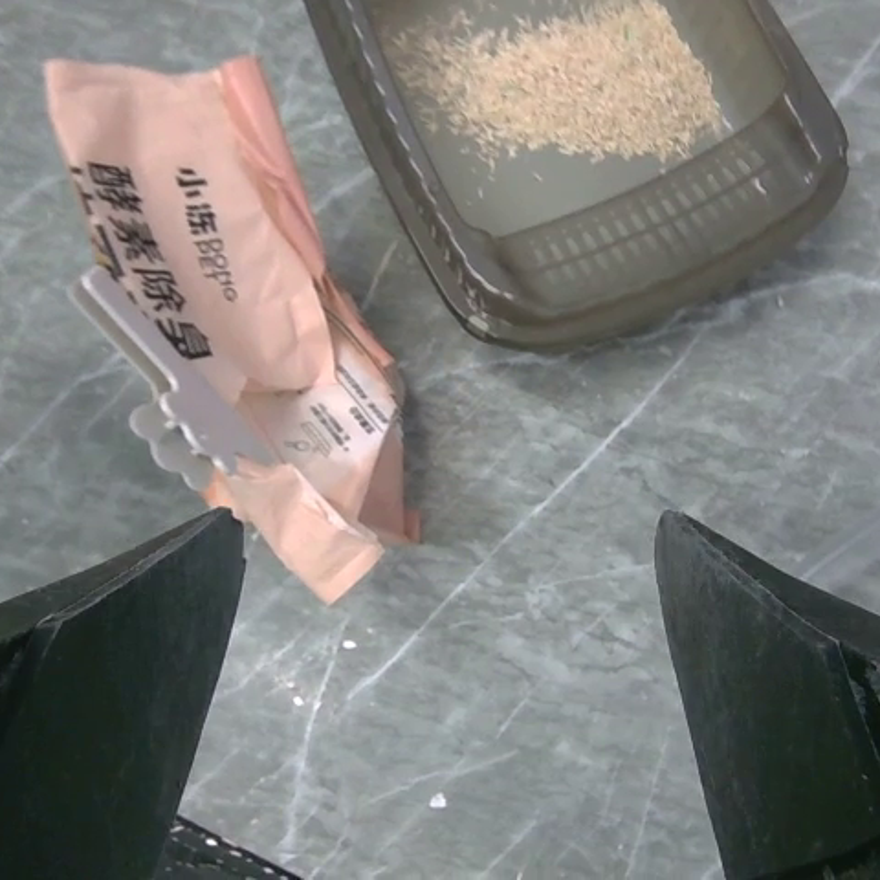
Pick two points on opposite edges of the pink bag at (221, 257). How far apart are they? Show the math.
Real size ≈ 26.8 cm
Endpoints: (136, 69), (364, 573)
Size in pixels = √((364 − 136)² + (573 − 69)²) = 553 px
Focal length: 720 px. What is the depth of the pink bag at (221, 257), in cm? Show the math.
Distance = focal length × real size ÷ size in pixels = 720 × 26.8 ÷ 553 = 34.9 cm
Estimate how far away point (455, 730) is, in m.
0.435
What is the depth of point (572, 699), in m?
0.434
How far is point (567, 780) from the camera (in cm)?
42.5
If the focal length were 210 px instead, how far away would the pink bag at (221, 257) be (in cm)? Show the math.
Distance = focal length × real size ÷ size in pixels = 210 × 26.8 ÷ 553 = 10.2 cm
